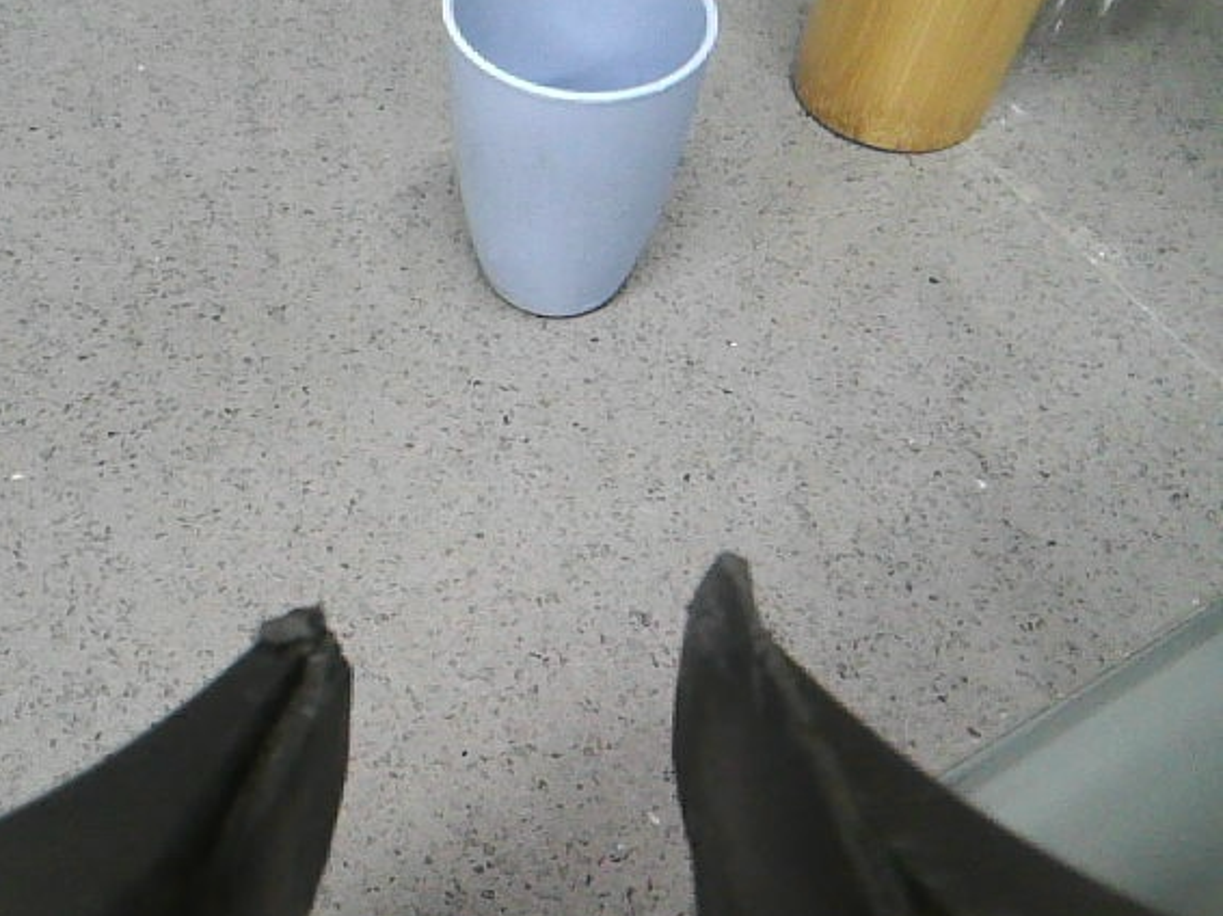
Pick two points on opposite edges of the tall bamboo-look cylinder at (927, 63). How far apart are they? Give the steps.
Physical size ≈ 8.1 cm
Edge pixels: (798, 63), (1010, 63)
Size in the image = 1010 − 798 = 212 px
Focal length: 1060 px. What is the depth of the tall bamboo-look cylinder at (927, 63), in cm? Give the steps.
Distance from the camera = focal length × physical size ÷ size in the image = 1060 × 8.1 ÷ 212 = 40.5 cm
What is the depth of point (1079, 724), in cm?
30.5
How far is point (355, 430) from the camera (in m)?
0.346
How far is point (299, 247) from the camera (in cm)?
39.0
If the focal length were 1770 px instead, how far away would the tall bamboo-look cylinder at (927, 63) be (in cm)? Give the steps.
Distance from the camera = focal length × physical size ÷ size in the image = 1770 × 8.1 ÷ 212 = 67.6 cm
